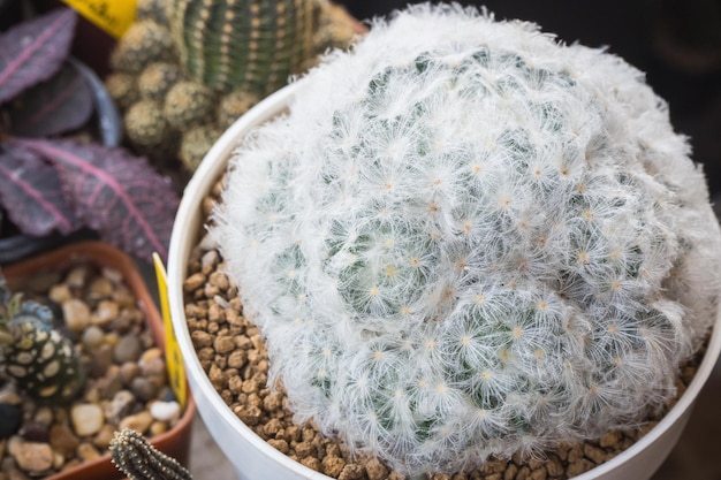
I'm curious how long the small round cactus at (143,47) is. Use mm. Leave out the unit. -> 20
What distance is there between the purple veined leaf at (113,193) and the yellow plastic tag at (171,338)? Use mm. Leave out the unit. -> 60
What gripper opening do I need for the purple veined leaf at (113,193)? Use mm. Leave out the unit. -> 24
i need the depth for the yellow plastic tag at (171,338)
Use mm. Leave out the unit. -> 322
